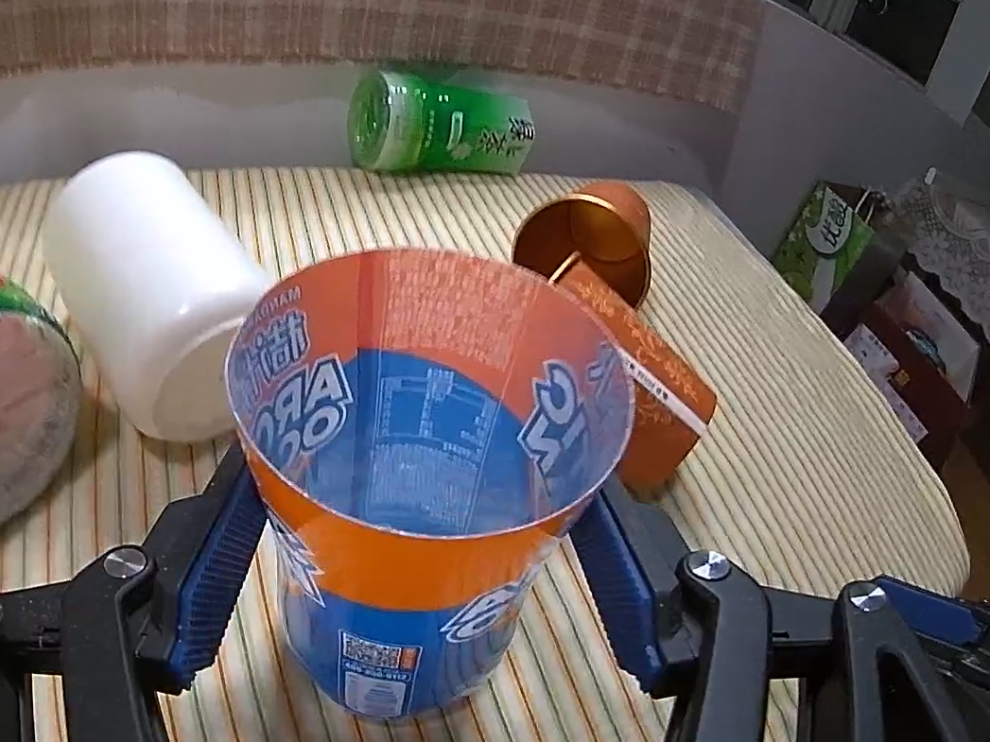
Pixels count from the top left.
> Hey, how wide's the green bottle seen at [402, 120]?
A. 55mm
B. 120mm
A
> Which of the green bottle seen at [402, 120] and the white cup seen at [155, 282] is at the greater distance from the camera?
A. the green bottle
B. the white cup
A
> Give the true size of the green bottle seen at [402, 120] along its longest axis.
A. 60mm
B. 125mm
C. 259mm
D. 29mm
B
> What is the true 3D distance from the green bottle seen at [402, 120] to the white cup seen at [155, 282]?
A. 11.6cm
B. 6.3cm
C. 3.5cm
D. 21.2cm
D
